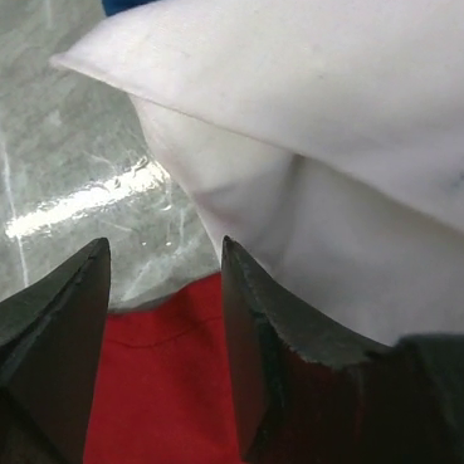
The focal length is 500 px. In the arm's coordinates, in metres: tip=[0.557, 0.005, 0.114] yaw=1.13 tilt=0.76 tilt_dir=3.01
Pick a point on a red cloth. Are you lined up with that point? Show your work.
Red cloth: pixel (161, 436)
Going straight down, the gripper lands at: (229, 197)
Gap right in the image ≈ -0.037 m
Gap up in the image ≈ -0.138 m
Image right, in the arm's axes = (cos(yaw), sin(yaw)) = (cos(1.13), sin(1.13)) = (0.427, 0.904)
Image up, in the arm's axes = (-sin(yaw), cos(yaw)) = (-0.904, 0.427)
Move = gap right × image right + gap up × image up = -0.037 × (0.427, 0.904) + (-0.138) × (-0.904, 0.427) = (0.109, -0.092) m
Target = tip + move = (0.557, 0.005) + (0.109, -0.092) = (0.666, -0.087) m
Length of the move = √(0.109² + (-0.092)²) = 0.143 m
Lined up (within 0.02 m)? 0.143 ≥ 0.02, so no
